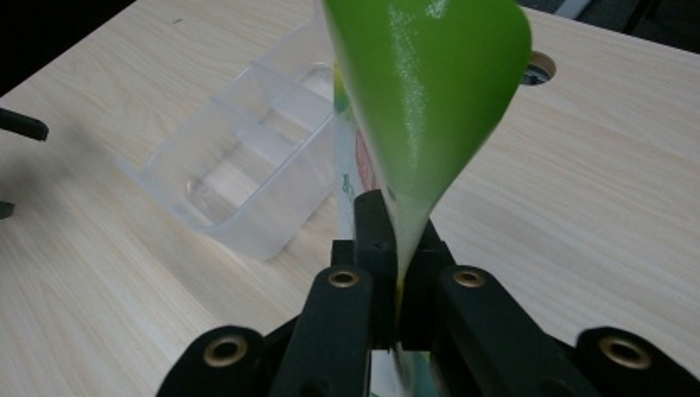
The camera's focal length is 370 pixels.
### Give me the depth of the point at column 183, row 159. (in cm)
34.0 cm.

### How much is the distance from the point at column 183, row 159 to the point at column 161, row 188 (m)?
0.033 m.

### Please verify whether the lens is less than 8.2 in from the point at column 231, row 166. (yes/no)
No.

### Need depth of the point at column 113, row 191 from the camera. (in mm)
374 mm.

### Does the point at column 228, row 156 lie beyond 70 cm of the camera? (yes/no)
No.

